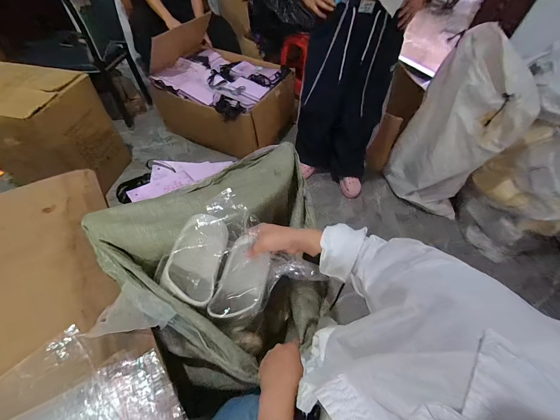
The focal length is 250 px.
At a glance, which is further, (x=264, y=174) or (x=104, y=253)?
(x=264, y=174)

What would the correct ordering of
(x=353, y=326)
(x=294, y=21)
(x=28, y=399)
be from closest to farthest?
(x=353, y=326)
(x=28, y=399)
(x=294, y=21)

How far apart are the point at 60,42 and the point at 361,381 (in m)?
2.22

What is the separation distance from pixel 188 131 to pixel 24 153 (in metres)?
0.73

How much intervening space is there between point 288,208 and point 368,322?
387 mm

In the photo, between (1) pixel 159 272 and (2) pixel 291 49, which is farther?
(2) pixel 291 49

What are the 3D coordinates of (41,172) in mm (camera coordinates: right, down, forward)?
(-1071, -170, 1121)

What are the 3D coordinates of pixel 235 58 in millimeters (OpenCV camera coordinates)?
(-287, -968, 1598)

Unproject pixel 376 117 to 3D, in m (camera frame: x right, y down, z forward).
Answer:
(0.441, -0.421, 1.136)

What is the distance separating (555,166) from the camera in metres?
1.01

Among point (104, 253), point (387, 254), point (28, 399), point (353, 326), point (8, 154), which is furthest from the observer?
point (8, 154)

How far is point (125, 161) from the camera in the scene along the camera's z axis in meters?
1.44

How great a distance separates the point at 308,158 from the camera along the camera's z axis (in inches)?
55.41

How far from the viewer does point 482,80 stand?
87.1cm

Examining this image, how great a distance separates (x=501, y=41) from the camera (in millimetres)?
880

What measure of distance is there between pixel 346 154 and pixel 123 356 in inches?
47.31

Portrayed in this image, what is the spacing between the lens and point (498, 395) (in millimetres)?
134

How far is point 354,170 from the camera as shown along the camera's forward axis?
136.8 cm

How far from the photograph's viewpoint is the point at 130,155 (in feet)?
4.88

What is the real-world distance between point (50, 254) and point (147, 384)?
1.135 feet

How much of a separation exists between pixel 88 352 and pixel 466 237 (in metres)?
1.52

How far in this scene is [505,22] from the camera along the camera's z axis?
4.080 ft
